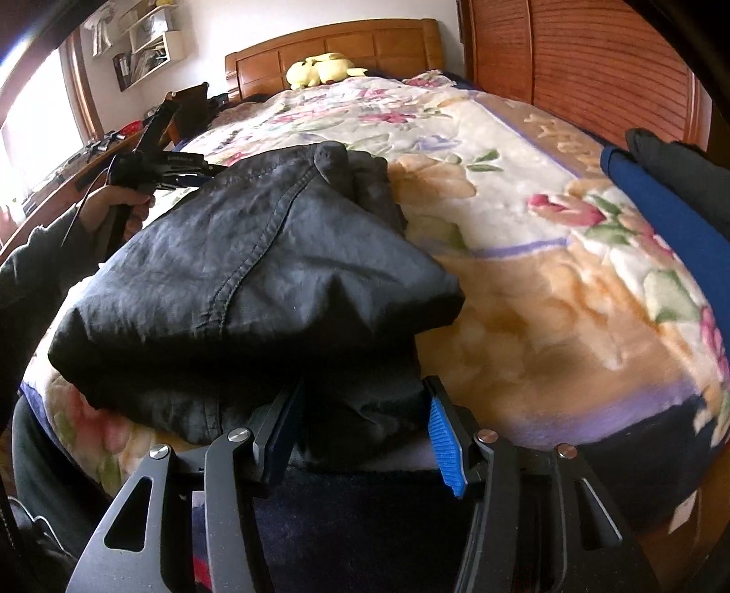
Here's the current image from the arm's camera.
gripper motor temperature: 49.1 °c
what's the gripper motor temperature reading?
49.1 °c
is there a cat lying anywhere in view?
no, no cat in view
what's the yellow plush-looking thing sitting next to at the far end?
the wooden headboard
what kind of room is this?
it looks like a bedroom.
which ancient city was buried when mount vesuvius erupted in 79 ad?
pompeii was buried by that eruption, along with nearby herculaneum.
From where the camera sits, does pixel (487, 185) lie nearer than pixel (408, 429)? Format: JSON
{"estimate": false}
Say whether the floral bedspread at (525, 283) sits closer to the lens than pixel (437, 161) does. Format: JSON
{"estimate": true}
